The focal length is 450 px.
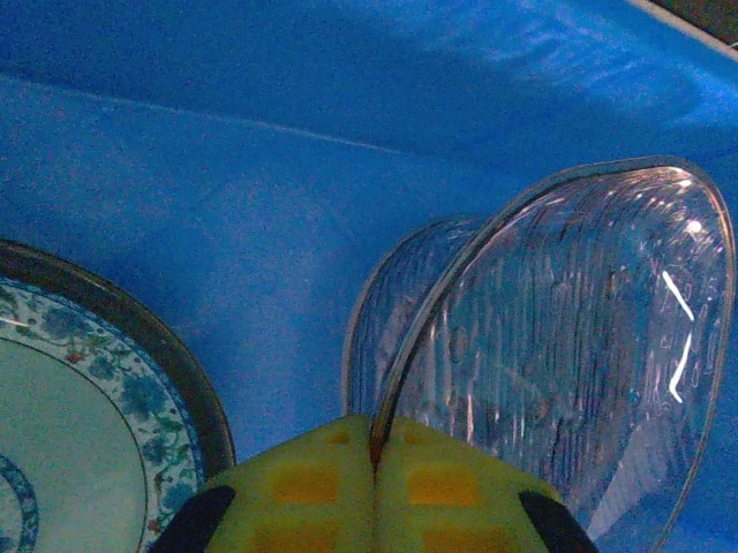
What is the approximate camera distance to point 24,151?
121 mm

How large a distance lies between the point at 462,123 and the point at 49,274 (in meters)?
0.127

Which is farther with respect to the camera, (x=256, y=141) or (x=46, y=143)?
(x=256, y=141)

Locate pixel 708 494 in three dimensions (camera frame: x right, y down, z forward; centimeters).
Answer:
(13.7, 8.9, 18.0)

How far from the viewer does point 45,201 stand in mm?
124

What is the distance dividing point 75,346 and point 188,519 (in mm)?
86

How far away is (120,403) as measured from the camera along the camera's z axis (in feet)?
0.416

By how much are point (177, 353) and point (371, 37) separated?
0.096m

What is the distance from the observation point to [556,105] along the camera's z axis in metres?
0.134

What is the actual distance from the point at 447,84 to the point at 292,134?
59mm

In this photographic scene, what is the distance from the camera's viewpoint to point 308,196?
16.1cm

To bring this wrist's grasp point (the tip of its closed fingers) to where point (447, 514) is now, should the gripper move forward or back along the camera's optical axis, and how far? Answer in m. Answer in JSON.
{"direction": "back", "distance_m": 0.036}

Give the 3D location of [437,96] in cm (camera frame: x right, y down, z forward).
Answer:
(2.0, -5.1, 12.8)

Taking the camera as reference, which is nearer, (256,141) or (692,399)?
(256,141)

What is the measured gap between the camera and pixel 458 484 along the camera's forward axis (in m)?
0.068

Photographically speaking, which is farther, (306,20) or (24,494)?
(24,494)

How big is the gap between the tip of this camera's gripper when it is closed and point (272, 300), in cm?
7.6

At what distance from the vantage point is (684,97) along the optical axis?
13.1 centimetres

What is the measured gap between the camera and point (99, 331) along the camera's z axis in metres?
0.120

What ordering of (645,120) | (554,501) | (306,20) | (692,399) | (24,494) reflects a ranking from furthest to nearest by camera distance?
(692,399) > (645,120) > (24,494) > (306,20) > (554,501)

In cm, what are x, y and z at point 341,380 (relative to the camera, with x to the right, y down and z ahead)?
(-1.0, 3.9, 16.8)

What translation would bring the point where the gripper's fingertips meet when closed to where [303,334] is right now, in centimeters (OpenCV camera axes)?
(-2.5, -1.3, 6.8)

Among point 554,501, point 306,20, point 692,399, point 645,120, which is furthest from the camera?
point 692,399

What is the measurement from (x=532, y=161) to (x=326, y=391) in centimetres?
12.4

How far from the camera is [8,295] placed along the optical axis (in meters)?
0.110

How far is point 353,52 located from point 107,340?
0.324 ft

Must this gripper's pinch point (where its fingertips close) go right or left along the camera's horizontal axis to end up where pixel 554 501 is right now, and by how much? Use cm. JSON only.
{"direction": "right", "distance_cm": 2.3}
